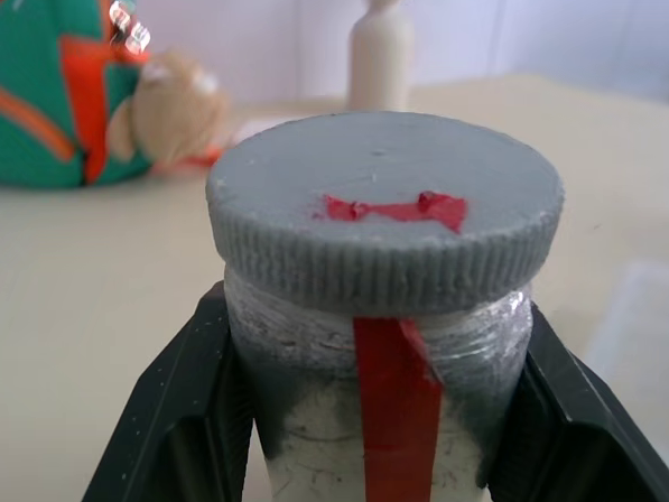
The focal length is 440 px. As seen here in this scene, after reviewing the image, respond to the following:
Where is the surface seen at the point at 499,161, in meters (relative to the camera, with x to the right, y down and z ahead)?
(0.025, -0.013, 0.067)

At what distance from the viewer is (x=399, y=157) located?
0.068 meters

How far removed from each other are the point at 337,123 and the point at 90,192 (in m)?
0.308

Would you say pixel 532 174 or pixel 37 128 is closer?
pixel 532 174

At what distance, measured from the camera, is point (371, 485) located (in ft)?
0.211

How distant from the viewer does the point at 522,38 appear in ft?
2.600

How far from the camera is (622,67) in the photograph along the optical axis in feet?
2.964

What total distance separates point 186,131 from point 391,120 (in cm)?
26.9

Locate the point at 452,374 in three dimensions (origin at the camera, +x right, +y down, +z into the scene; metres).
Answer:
(0.015, 0.016, 0.057)

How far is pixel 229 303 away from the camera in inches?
2.57

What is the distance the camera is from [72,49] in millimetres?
282

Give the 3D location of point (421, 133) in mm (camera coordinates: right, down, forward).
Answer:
(15, -20, 76)

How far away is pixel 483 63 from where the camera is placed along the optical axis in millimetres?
777

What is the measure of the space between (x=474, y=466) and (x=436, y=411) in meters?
0.016

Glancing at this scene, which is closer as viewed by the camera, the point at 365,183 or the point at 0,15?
the point at 365,183

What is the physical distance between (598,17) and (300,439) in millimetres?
1033

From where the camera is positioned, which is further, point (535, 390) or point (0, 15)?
point (0, 15)

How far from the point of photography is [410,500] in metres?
0.066

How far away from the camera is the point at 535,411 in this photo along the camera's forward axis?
6.2 cm

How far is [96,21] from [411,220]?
1.048ft

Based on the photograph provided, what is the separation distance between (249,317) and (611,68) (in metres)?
1.076
